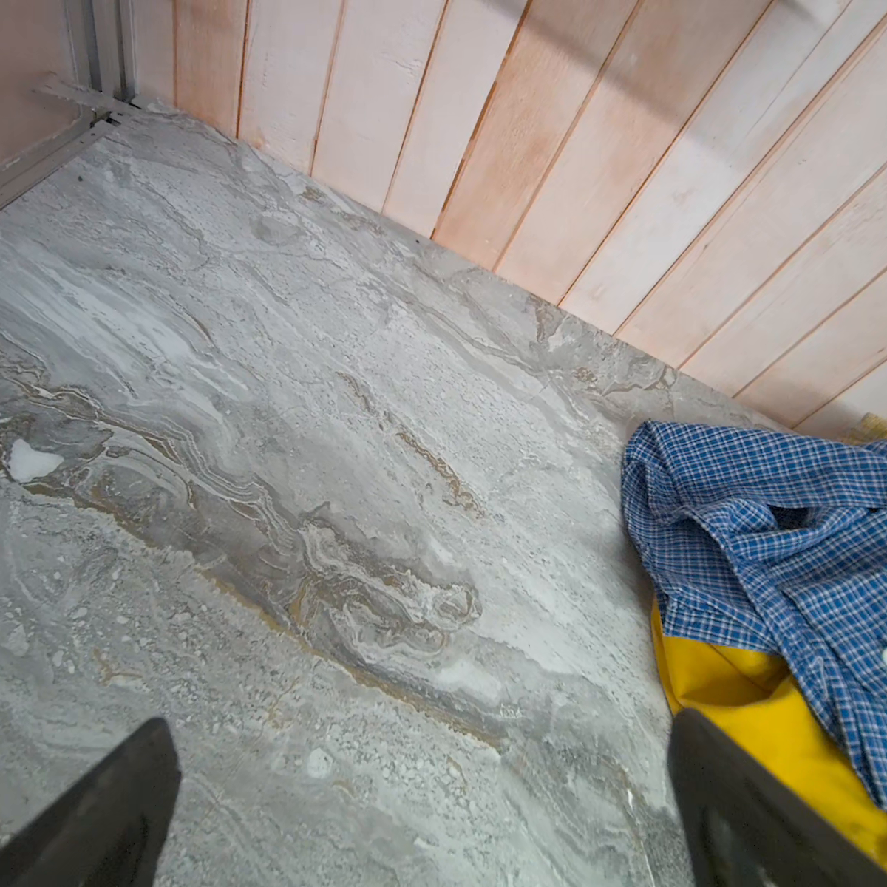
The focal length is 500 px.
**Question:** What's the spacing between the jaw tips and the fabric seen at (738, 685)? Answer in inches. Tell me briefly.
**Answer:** 9.7 inches.

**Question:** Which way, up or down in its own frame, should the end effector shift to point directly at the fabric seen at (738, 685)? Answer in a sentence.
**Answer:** It's down in the gripper's frame.

